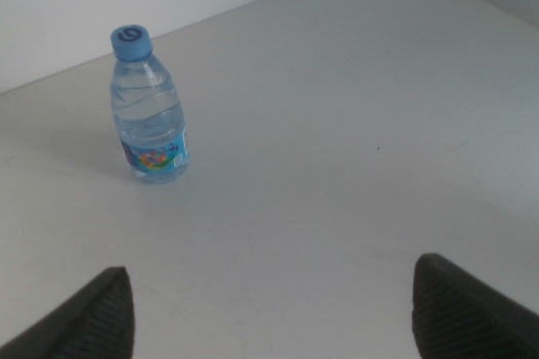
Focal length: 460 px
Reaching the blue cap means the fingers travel 112 millimeters left, 41 millimeters up and 297 millimeters forward.
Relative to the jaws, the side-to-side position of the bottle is 105 millimeters left.
